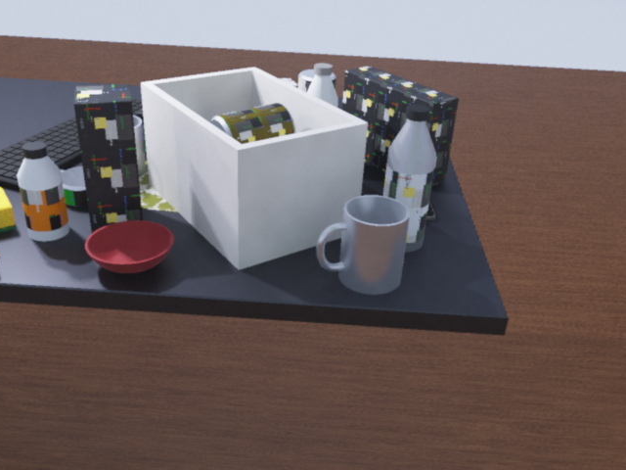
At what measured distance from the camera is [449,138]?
3.565 ft

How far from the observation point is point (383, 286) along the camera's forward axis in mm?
819

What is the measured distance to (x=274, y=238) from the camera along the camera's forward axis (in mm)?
868

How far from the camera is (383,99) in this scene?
3.640ft

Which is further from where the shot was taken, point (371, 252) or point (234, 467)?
point (234, 467)

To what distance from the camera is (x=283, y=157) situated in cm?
81.6

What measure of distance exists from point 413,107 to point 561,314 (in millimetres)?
1755

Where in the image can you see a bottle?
(412, 171)

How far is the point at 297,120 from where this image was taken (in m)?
0.993

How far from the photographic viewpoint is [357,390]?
6.448ft

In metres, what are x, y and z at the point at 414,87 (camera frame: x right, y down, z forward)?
(0.171, -0.248, 1.095)

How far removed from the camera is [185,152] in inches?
35.64

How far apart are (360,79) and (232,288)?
1.657ft

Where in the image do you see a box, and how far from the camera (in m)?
(108,153), 0.864 m

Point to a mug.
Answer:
(369, 244)

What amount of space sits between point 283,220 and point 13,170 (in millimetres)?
489

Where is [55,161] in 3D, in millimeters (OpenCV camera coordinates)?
(-433, -124, 1087)

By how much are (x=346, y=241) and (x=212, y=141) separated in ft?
0.695

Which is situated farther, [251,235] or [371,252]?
[251,235]

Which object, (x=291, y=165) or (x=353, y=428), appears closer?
(x=291, y=165)
